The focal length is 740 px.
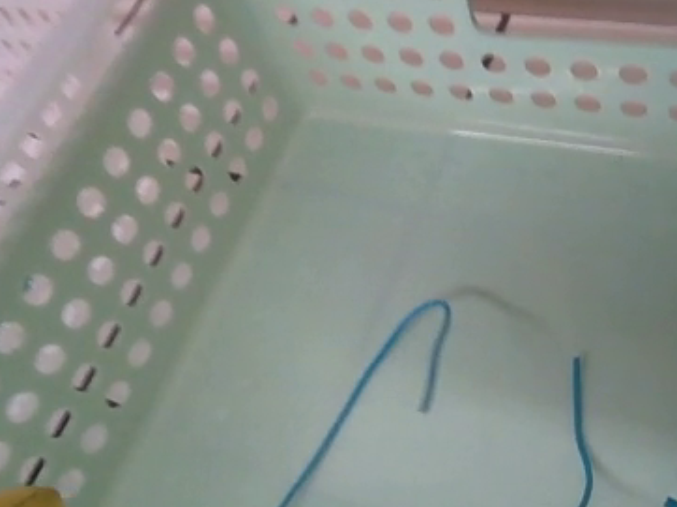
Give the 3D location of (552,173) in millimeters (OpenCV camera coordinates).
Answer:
(74, -28, 248)

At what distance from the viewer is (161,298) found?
0.256m

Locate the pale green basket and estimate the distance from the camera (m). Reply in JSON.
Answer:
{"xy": [247, 77], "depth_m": 0.273}

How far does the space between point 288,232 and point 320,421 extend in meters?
0.075

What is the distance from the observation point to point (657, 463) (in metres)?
0.192

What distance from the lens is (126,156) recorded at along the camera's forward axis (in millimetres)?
234

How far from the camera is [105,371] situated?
242 mm

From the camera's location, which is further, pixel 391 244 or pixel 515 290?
pixel 391 244

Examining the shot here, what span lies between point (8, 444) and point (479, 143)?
17.8 cm

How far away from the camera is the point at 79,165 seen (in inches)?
8.62

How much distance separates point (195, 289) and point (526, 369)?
4.72 inches

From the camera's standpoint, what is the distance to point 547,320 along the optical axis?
0.224 m

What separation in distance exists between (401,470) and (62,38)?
155 millimetres

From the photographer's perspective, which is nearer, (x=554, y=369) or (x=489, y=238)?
(x=554, y=369)

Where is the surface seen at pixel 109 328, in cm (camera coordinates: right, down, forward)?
(-7.3, 2.4, 24.4)

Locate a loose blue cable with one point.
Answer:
(311,466)

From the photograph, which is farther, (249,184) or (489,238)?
(249,184)

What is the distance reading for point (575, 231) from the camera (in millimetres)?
235

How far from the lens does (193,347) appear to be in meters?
0.267
